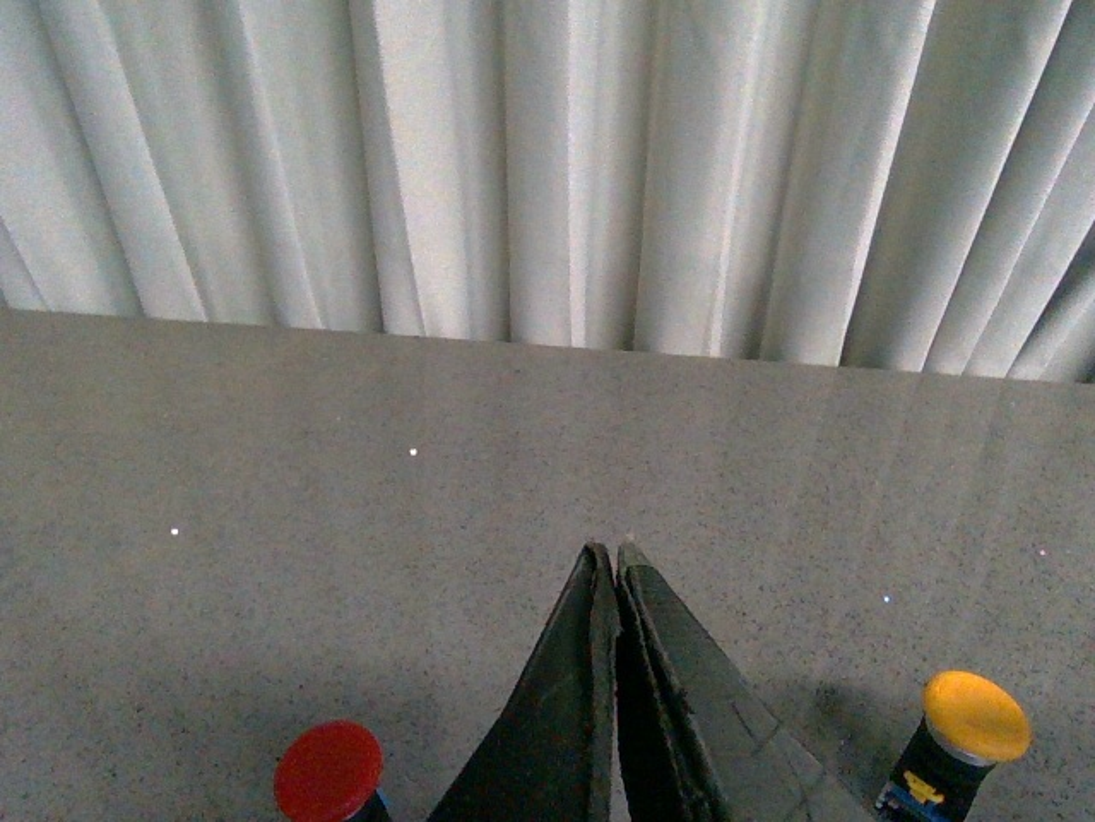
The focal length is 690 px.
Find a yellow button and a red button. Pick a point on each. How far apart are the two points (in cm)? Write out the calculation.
Yellow button: pixel (974, 721), depth ≈ 25.4 cm
Red button: pixel (327, 773), depth ≈ 24.9 cm
Gap in the image plane ≈ 24.2 cm
Depth gap = 25.4 - 24.9 = 0.5 cm
Distance = √(gap in the image plane² + depth gap²) = √(24.2² + 0.5²) = 24.2 cm
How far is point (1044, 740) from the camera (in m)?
0.338
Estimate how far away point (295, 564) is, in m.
0.437
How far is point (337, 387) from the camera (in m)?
0.638
